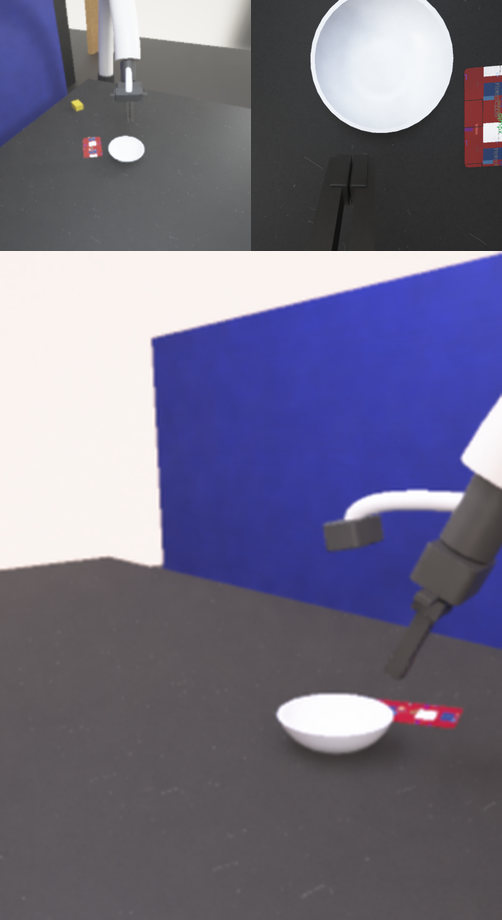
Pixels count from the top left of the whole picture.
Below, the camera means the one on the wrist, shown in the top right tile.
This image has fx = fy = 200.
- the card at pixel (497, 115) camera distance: 17.3cm
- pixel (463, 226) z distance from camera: 19.0cm
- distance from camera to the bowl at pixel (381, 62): 16.4cm
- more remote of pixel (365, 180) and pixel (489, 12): Pixel (489, 12)
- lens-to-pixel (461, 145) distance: 17.8cm
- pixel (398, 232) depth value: 19.3cm
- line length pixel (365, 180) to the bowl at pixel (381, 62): 10.9cm
